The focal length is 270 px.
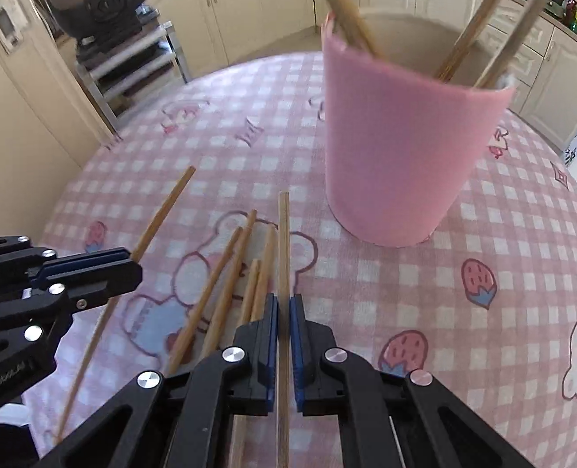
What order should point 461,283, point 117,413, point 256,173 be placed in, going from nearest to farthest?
point 117,413 < point 461,283 < point 256,173

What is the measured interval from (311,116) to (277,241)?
4.57 inches

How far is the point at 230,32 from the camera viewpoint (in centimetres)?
129.2

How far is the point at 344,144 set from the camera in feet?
0.357

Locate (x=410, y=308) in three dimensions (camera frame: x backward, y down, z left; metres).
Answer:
(-0.134, 0.040, -0.066)

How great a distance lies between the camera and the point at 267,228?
0.544ft

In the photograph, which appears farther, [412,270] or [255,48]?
[255,48]

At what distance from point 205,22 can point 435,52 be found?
1585 mm

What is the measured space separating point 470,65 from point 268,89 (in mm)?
195

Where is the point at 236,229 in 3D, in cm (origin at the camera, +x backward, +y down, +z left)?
(-16.6, -0.3, 3.2)

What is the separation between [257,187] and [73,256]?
123mm

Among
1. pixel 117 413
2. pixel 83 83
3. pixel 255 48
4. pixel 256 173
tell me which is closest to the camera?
pixel 117 413

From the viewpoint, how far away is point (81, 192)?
20.6cm

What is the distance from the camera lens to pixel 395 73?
6.4 centimetres

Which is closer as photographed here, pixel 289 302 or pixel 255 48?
pixel 289 302

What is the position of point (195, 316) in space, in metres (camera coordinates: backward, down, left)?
(-0.141, 0.046, 0.051)

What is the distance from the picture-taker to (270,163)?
190mm

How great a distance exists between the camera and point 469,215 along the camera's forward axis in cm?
15.6

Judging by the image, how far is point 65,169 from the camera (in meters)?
0.268

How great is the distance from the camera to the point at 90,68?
508mm

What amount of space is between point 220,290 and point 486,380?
0.538 feet

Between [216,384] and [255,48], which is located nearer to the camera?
[216,384]
